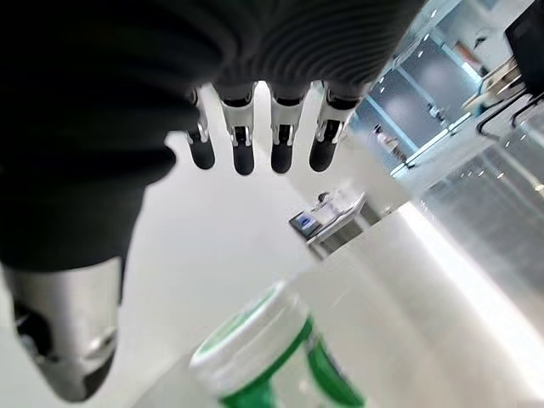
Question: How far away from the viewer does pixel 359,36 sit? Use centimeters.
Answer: roughly 7 centimeters

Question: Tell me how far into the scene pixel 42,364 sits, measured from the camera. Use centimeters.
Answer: roughly 6 centimeters

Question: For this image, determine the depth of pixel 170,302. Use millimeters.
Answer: roughly 629 millimeters

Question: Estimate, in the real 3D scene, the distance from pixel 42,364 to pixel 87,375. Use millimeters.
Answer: roughly 10 millimeters

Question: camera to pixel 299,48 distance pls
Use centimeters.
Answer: roughly 7 centimeters

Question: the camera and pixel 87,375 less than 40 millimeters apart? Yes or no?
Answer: no

